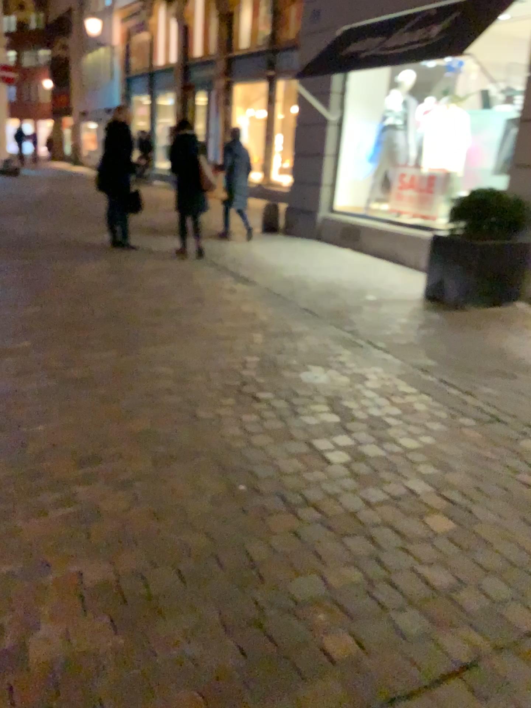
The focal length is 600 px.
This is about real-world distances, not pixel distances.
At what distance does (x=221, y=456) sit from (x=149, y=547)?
65 centimetres

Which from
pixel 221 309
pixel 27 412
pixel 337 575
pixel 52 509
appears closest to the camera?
pixel 337 575

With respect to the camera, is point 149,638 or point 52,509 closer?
point 149,638

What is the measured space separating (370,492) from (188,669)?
1.07 metres

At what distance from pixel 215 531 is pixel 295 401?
3.98 feet

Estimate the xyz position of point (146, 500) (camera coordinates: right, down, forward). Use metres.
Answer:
(-0.43, 0.56, 2.16)

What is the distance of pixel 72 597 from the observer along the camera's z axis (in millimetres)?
1701

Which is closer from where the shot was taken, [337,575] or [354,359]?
[337,575]

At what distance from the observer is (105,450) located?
2.49m

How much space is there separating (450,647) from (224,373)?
2.07 meters

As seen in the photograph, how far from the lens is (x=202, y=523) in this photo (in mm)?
2057

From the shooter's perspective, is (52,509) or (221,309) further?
(221,309)

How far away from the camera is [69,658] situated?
1.51 m

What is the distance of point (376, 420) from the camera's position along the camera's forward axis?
301cm

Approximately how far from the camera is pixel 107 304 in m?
4.60

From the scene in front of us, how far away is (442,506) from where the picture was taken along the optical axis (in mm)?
2287

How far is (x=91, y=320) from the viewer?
419 centimetres

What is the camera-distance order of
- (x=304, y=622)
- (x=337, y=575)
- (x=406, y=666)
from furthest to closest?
(x=337, y=575)
(x=304, y=622)
(x=406, y=666)

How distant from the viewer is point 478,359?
4.10 m

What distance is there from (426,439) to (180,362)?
1.49 m

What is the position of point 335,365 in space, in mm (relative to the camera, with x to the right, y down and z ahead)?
(443, 119, 3760)

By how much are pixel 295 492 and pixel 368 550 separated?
398mm

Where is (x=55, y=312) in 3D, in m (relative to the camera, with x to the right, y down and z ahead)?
(-1.51, -0.24, 4.31)
